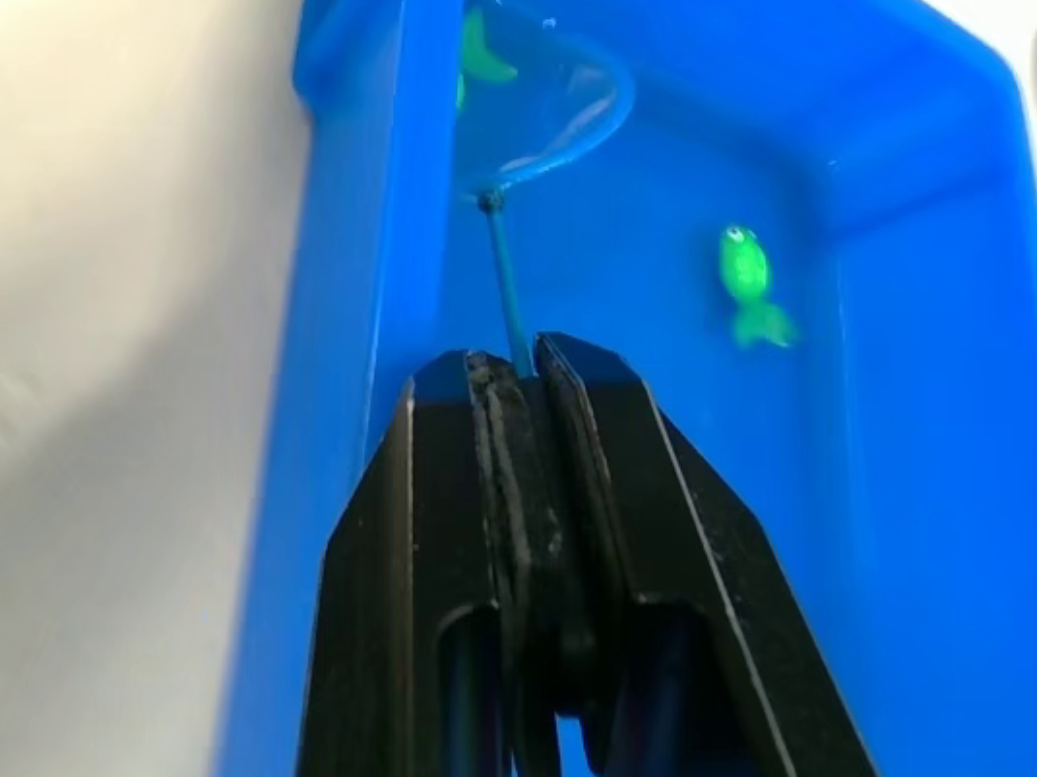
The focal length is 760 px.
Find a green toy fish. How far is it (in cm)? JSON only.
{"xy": [741, 256], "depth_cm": 23.8}
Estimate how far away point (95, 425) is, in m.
0.156
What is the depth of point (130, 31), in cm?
18.6
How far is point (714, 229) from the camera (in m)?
0.247
